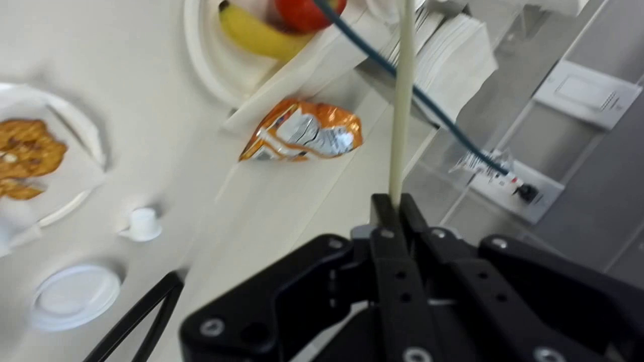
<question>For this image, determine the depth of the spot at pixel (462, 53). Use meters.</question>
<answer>0.501 m, roughly.</answer>
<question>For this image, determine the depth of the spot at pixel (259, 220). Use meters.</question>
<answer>0.631 m, roughly.</answer>
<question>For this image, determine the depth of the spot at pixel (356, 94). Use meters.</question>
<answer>0.607 m, roughly.</answer>
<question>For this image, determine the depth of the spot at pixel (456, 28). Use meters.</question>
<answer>0.491 m, roughly.</answer>
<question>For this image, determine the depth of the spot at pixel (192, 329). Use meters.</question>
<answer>0.082 m, roughly.</answer>
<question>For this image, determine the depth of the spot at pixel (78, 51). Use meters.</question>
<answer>0.315 m, roughly.</answer>
